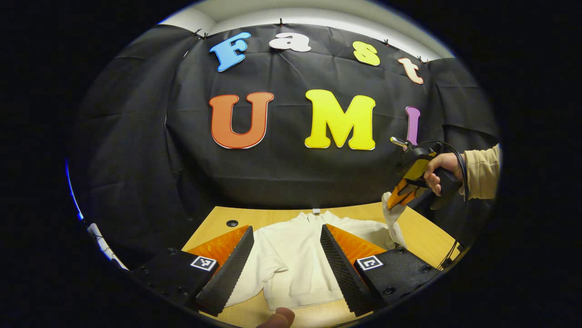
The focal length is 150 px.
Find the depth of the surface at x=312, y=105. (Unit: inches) Somewhere near 21.8 in.
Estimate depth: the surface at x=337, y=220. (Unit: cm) That's 58.0 cm.
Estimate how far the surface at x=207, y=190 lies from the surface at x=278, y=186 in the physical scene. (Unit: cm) approx 38.2 cm
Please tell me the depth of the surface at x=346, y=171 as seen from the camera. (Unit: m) Its depth is about 0.637 m.
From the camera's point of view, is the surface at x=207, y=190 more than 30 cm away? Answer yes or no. yes
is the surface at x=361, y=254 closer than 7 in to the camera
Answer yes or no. yes
